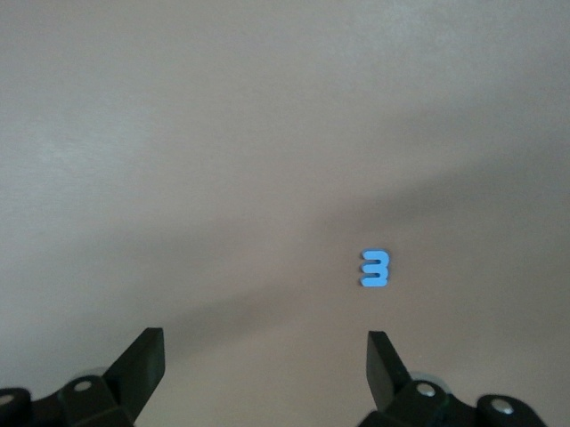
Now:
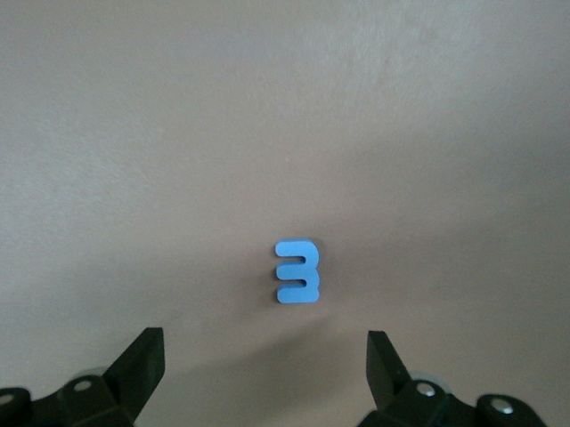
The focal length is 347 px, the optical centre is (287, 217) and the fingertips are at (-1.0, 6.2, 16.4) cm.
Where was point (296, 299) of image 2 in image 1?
[372, 284]
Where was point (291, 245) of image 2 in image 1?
[372, 253]
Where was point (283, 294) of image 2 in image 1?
[365, 280]
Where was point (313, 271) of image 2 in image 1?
[384, 269]
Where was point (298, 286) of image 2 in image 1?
[374, 277]
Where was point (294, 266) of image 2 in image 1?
[373, 265]
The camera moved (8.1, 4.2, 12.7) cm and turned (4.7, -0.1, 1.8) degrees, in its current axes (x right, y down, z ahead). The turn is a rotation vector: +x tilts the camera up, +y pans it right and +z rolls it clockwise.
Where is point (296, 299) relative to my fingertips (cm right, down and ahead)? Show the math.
Same point in image 1: (372, 284)
Lens distortion: small
With the camera's turn undone = (372, 284) rotated by (-4.7, 0.1, -1.8) degrees = (377, 311)
Parallax in x = 377 - 296 = 81 px
Pixels from centre = 377 - 287 = 90 px
Depth = (focal length * move right - pixels from centre * move ahead) / parallax = (347 * 8.1 - 90 * 12.7) / 81 = (2810.7 - 1143) / 81 = 1667.7 / 81 = 20.6 cm
Right of the camera = (x - centre x) * depth / focal length = (296 - 287) * 20.6 / 347 = 0.5 cm
Down from the camera = (y - centre y) * depth / focal length = (299 - 217) * 20.6 / 347 = 4.9 cm
Offset = (right, down, depth) - fingertips = (0.5, 4.9, 20.6) - (-1.0, 6.2, 16.4) = (1.5, -1.3, 4.2) cm
Between the fingers? no
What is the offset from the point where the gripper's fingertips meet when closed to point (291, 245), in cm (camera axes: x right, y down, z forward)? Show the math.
Same point in image 1: (372, 253)
Lens distortion: small
With the camera's turn undone = (372, 253) rotated by (-4.7, 0.1, -1.8) degrees = (375, 279)
Parallax in x = 375 - 291 = 84 px
Pixels from centre = 375 - 287 = 88 px
Depth = (focal length * move right - pixels from centre * move ahead) / parallax = (347 * 8.1 - 88 * 12.7) / 84 = (2810.7 - 1117.6) / 84 = 1693.1 / 84 = 20.2 cm
Right of the camera = (x - centre x) * depth / focal length = (291 - 287) * 20.2 / 347 = 0.2 cm
Down from the camera = (y - centre y) * depth / focal length = (245 - 217) * 20.2 / 347 = 1.6 cm
Offset = (right, down, depth) - fingertips = (0.2, 1.6, 20.2) - (-1.0, 6.2, 16.4) = (1.2, -4.6, 3.8) cm
Between the fingers? no
